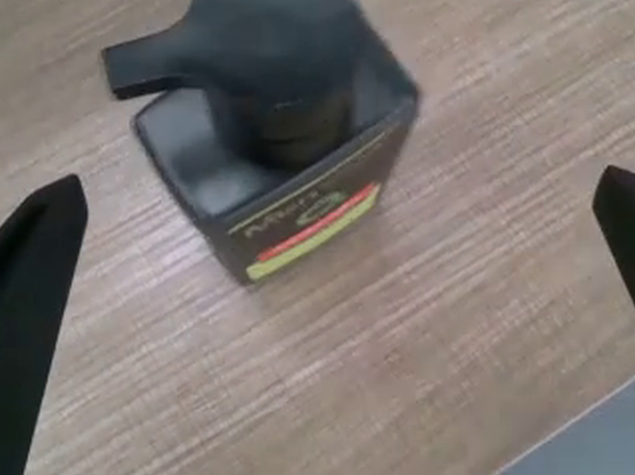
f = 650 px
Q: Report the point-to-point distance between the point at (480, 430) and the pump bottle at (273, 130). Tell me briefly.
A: Looks like 16.0cm.
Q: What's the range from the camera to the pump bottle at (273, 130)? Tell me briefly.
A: About 12.6cm.
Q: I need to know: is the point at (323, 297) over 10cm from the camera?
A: yes
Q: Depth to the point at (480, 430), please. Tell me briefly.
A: Approximately 23.9cm.
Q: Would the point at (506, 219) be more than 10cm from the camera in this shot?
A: yes
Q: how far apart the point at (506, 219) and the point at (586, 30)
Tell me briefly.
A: I get 9.1cm.
